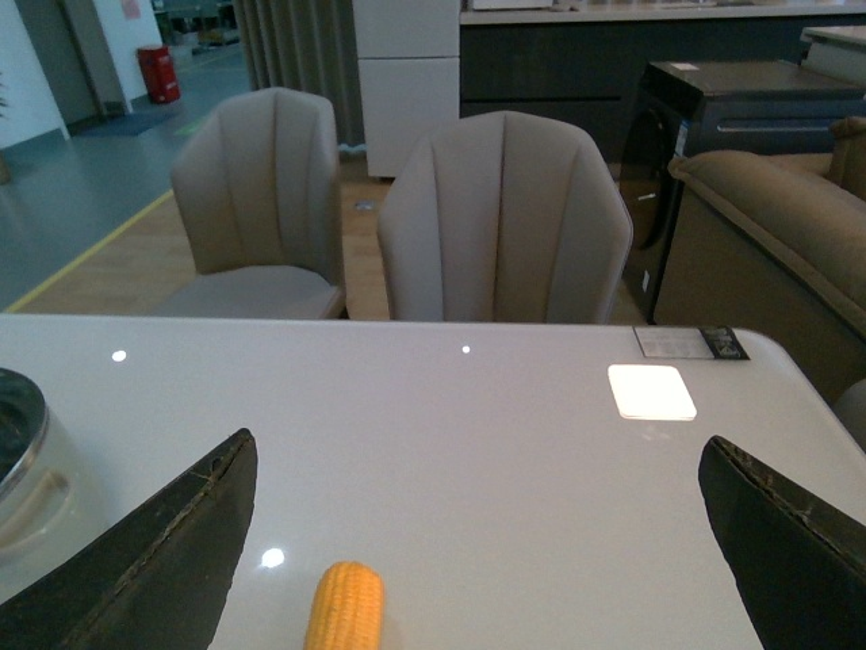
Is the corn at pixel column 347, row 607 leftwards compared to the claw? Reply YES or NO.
YES
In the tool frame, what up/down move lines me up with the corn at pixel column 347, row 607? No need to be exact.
28 cm down
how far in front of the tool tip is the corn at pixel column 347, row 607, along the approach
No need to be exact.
15 cm
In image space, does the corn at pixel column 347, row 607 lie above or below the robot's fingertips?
below
